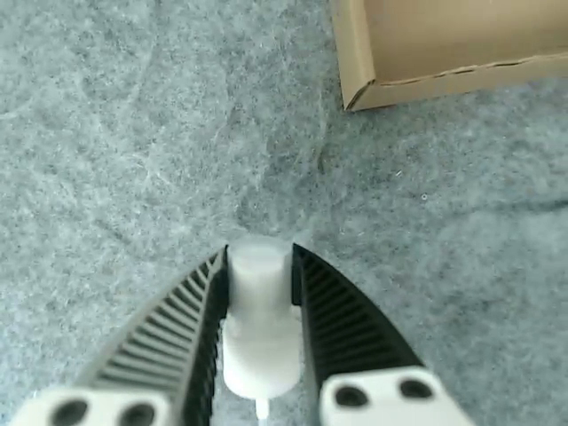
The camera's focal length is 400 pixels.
how about point 474,201, is it farther than 12 cm from the camera
1. No
2. Yes
=> 2.
how about the cardboard box near 356,53, is it farther than 6 cm from the camera
1. Yes
2. No
=> 1.
how about point 142,358, is it farther than 20 cm from the camera
1. Yes
2. No
=> 2.
how about point 252,75, is it farther than 40 cm from the camera
1. Yes
2. No
=> 2.
